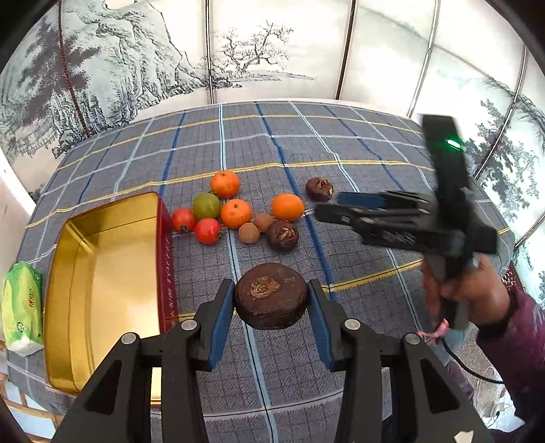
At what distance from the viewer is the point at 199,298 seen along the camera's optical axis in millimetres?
209

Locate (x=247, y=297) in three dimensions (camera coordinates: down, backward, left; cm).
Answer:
(3.4, -10.5, 1.2)

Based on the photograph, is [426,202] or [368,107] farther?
[368,107]

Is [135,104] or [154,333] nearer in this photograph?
[154,333]

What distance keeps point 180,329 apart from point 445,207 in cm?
18.1

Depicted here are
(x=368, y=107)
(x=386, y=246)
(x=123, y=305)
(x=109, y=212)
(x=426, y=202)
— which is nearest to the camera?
(x=386, y=246)

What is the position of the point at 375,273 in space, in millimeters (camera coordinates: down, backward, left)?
(51, -235, -129)

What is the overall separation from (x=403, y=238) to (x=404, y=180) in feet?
1.009

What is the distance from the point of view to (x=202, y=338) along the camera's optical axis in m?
0.073

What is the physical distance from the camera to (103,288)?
0.200 m

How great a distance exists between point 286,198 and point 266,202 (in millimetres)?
44

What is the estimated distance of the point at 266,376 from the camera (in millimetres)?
166

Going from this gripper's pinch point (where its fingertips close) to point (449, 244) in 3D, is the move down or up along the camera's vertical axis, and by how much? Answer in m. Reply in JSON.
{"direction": "up", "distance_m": 0.026}

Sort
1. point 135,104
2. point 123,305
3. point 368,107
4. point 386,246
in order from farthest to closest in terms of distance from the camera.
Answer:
point 368,107
point 135,104
point 123,305
point 386,246

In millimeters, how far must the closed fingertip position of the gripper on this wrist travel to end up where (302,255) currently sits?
122

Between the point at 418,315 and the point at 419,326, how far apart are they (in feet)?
0.051

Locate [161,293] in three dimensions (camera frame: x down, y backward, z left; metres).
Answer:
(0.055, -0.165, 0.099)

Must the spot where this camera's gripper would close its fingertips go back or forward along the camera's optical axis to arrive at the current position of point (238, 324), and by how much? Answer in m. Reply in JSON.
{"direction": "forward", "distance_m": 0.066}

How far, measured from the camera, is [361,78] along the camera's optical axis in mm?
644

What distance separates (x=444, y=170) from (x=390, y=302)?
168mm

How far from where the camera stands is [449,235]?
10.6 cm

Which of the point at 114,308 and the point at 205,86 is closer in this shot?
the point at 114,308

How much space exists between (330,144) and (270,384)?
430mm

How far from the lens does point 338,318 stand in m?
0.085

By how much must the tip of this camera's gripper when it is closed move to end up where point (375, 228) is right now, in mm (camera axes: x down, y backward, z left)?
(-37, -7, -75)

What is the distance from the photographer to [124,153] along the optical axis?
1.233ft

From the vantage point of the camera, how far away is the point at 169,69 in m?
0.470
